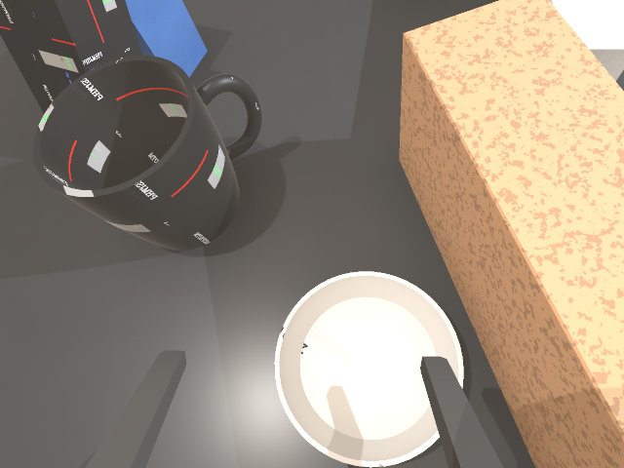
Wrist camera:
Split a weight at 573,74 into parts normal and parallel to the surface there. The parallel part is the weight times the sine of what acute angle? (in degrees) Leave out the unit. 0
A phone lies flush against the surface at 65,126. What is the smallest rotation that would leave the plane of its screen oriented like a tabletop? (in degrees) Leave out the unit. 89
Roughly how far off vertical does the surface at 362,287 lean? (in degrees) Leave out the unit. 30
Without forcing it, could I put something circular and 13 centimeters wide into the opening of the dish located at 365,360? no
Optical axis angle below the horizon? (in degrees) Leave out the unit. 64
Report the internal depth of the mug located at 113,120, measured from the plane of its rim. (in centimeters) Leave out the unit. 9
